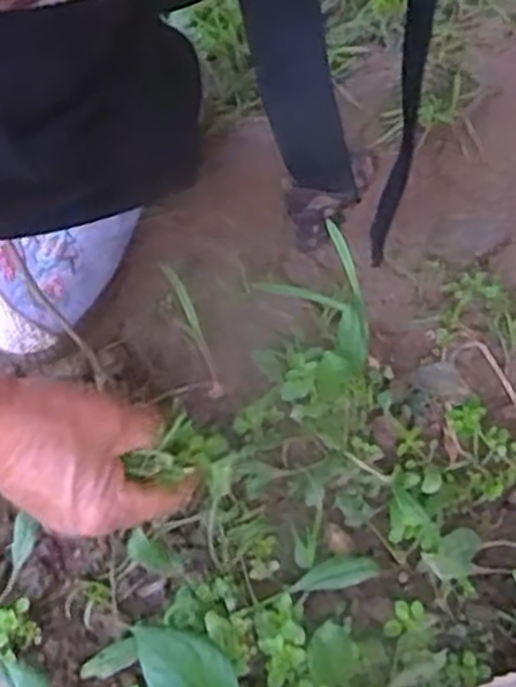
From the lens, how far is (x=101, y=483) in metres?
0.42

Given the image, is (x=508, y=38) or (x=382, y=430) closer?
(x=382, y=430)

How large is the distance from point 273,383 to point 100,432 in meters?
0.14

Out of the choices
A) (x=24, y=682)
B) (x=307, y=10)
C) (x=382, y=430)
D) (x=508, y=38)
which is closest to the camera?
(x=307, y=10)

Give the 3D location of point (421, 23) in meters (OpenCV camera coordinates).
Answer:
(0.074, -0.145, 0.390)

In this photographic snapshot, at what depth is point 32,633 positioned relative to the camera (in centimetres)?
48.7

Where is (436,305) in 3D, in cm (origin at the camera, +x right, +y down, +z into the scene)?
(11.1, -2.4, 54.8)

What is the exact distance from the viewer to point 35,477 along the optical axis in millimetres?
410

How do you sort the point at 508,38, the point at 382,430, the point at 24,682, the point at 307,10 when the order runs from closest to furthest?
the point at 307,10, the point at 24,682, the point at 382,430, the point at 508,38

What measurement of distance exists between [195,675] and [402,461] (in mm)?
171

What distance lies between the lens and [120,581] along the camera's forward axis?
0.51 metres

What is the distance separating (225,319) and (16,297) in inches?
4.88

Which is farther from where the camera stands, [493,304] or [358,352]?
[493,304]

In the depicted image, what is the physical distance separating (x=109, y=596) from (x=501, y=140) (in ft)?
1.20

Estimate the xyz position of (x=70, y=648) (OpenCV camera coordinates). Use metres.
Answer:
(-0.102, 0.166, 0.496)

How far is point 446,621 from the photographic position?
0.48 m

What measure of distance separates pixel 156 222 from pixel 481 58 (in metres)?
0.26

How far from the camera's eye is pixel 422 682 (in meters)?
0.46

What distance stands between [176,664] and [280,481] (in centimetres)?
14.0

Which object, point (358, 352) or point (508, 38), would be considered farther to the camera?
point (508, 38)

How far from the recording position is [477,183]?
0.55m

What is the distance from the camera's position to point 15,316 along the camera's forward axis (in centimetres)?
52.3

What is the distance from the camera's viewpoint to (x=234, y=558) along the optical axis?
50.9 cm
